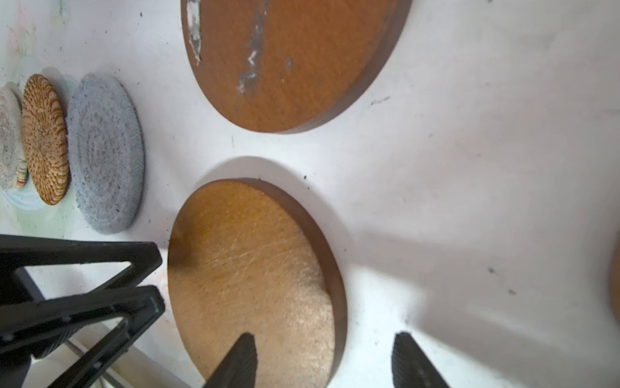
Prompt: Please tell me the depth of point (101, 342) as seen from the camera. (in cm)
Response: approx. 13.2 cm

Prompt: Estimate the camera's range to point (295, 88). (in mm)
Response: approx. 107 mm

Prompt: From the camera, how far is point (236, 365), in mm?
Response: approx. 79 mm

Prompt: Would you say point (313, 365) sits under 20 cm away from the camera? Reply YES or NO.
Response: YES

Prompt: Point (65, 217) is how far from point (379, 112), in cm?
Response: approx. 31.0 cm

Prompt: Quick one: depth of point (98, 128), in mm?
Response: approx. 204 mm

